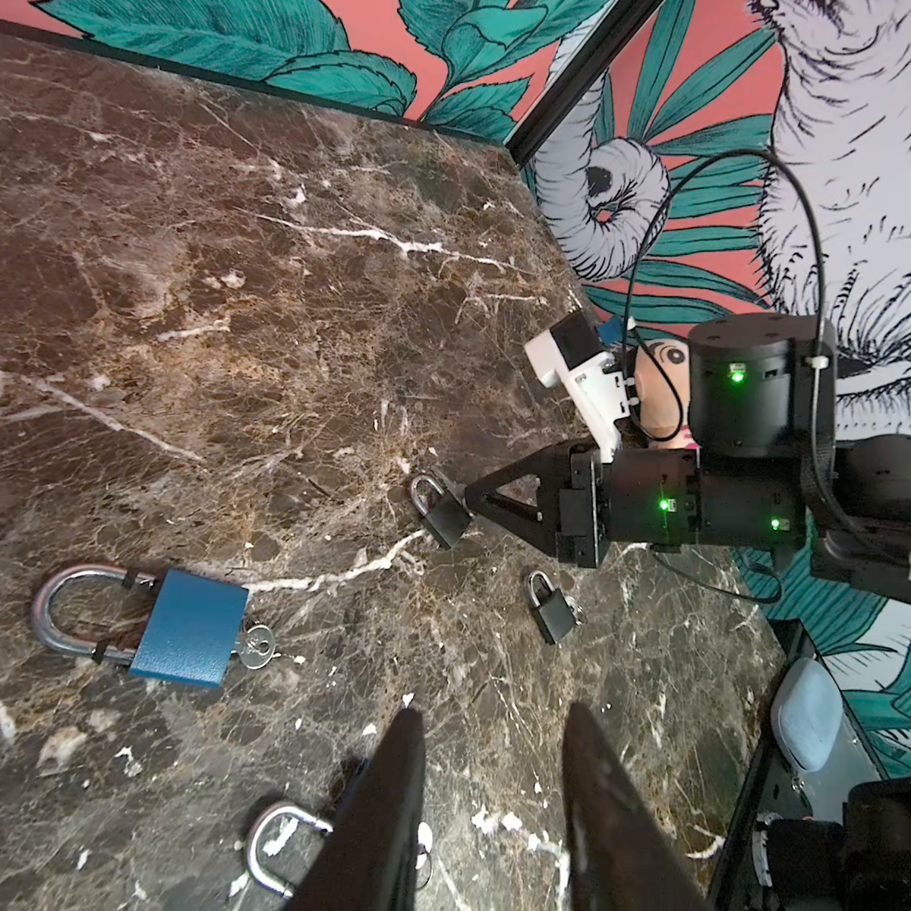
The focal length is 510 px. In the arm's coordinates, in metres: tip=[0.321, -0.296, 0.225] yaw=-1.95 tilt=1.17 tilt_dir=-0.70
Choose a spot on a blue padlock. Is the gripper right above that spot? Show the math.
Blue padlock: pixel (184, 650)
Going straight down, the gripper lands at: (198, 784)
Gap right in the image ≈ -0.023 m
Gap up in the image ≈ 0.048 m
Image right, in the arm's axes = (cos(yaw), sin(yaw)) = (cos(-1.95), sin(-1.95)) = (-0.370, -0.929)
Image up, in the arm's axes = (-sin(yaw), cos(yaw)) = (0.929, -0.370)
Move = gap right · image right + gap up · image up = -0.023 · (-0.370, -0.929) + 0.048 · (0.929, -0.370) = (0.053, 0.004) m
New position = tip + move = (0.321, -0.296) + (0.053, 0.004) = (0.374, -0.292) m
Distance to move = √(0.053² + 0.004²) = 0.053 m
Lined up (within 0.02 m)? 0.053 ≥ 0.02, so no
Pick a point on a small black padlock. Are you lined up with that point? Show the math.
Small black padlock: pixel (554, 612)
Going straight down, the gripper lands at: (198, 784)
Gap right in the image ≈ 0.222 m
Gap up in the image ≈ 0.108 m
Image right, in the arm's axes = (cos(yaw), sin(yaw)) = (cos(-1.95), sin(-1.95)) = (-0.370, -0.929)
Image up, in the arm's axes = (-sin(yaw), cos(yaw)) = (0.929, -0.370)
Move = gap right · image right + gap up · image up = 0.222 · (-0.370, -0.929) + 0.108 · (0.929, -0.370) = (0.018, -0.246) m
New position = tip + move = (0.321, -0.296) + (0.018, -0.246) = (0.339, -0.542) m
Distance to move = √(0.018² + (-0.246)²) = 0.247 m
Lined up (within 0.02 m)? 0.247 ≥ 0.02, so no
